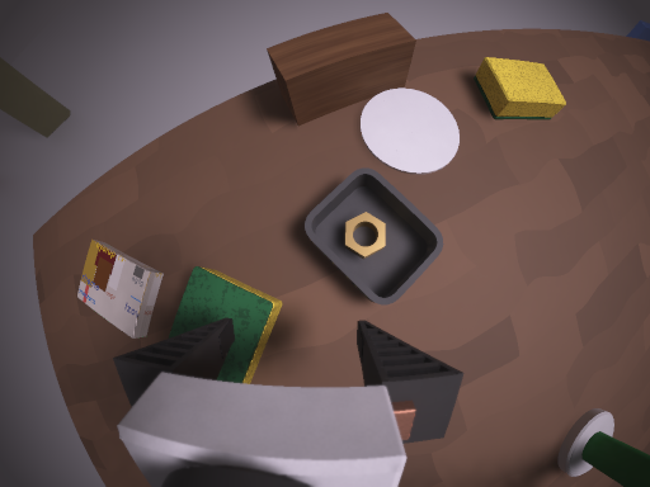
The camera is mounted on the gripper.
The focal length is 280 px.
Find the left/right offset of the tray located at [400, 237] relative to the tips of the gripper. (Unit: centimeters) Answer: 8.3 centimeters to the right
Give the straight-line distance between the sponge located at [235, 303] and the tool tip. (Unit: centimeters) Answer: 6.9 centimeters
Find the gripper displacement, left-right and up-down in the camera view, that aligns it with the block located at [342, 65]. (Unit: centimeters) Answer: 3.2 centimeters to the right, 18.9 centimeters up
Tell me whether the coaster located at [409, 131] sits left of the fingers. Write 1 for yes and 0 for no. Answer: 0
By how much, and which way, is the sponge located at [518, 89] off to the side of the gripper, in centimeters? Answer: 22.1 centimeters to the right
At what distance from the camera does the nut located at [364, 222] appear, in centimeters? Answer: 23.2 centimeters
